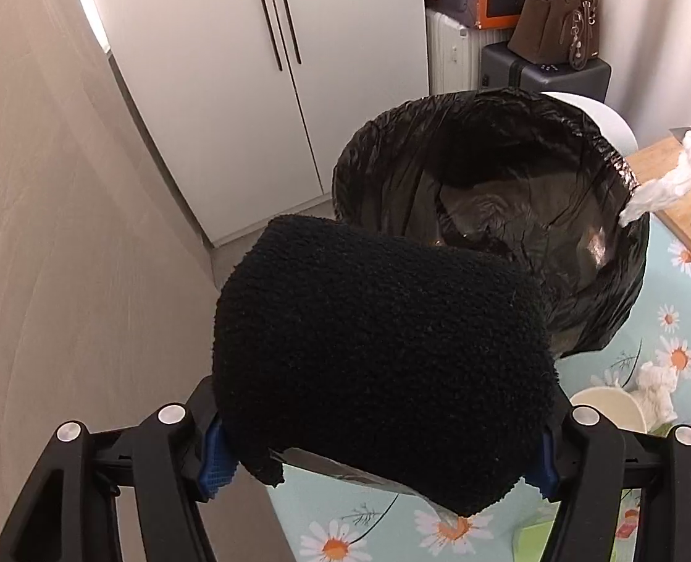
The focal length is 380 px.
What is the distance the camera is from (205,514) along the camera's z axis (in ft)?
1.696

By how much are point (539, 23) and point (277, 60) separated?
2.584 ft

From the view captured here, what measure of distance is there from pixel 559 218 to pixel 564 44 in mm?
820

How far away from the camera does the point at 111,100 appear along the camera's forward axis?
0.768 m

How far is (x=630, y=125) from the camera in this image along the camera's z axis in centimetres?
92.2

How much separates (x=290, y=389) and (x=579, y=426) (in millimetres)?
63

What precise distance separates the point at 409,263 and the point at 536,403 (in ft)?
0.134

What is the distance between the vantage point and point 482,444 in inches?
2.66

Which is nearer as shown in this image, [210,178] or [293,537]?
[293,537]

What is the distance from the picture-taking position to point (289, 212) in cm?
152.2

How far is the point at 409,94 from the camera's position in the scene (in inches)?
50.56

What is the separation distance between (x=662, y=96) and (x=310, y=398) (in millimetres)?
1278

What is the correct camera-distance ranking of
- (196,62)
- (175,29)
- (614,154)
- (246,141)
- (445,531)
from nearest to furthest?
1. (614,154)
2. (445,531)
3. (175,29)
4. (196,62)
5. (246,141)

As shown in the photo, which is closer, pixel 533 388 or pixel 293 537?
pixel 533 388

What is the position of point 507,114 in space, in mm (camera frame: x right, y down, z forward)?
(152, -155, 310)

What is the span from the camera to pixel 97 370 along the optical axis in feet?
1.437

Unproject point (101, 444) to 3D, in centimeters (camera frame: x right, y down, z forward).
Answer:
(-5.9, 4.0, 7.2)

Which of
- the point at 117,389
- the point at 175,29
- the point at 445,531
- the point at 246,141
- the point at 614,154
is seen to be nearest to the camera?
the point at 614,154

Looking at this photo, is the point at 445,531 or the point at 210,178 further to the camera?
the point at 210,178

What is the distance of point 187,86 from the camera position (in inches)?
38.29

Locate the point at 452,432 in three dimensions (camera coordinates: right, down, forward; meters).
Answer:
(0.020, 0.030, 0.068)

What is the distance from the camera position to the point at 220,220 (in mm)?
1417

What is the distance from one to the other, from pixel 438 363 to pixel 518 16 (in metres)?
1.247
